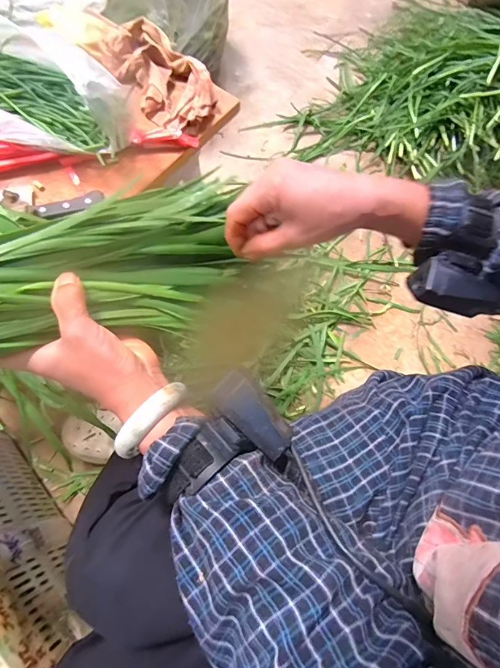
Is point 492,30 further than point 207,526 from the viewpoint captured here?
Yes

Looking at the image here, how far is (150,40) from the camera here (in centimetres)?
62.3

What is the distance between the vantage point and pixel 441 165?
3.028ft

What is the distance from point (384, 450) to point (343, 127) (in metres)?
0.920

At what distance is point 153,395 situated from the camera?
280 millimetres

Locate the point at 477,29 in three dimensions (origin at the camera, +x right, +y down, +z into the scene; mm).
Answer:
(551, -735, 922)

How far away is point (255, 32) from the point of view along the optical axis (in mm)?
1111

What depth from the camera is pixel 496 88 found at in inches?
33.15

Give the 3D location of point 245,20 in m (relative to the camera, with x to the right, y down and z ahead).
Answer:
(-0.014, -0.917, 1.117)

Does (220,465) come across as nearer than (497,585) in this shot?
No

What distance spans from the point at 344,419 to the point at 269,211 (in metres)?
0.199

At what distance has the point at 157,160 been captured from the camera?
0.582m

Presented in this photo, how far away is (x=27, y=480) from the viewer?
2.083ft

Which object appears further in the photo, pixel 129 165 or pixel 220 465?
pixel 129 165

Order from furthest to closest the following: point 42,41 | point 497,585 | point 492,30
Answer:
point 492,30 → point 42,41 → point 497,585

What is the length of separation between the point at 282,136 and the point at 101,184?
0.589 metres

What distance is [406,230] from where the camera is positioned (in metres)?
0.312

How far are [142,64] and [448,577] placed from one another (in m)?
0.722

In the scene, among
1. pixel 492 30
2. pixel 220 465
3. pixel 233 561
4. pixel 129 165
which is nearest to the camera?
pixel 233 561

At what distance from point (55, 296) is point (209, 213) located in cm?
15.5

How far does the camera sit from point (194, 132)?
589 mm

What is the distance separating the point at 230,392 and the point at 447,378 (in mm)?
216

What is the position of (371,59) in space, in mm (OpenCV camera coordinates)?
(344, -779, 1082)
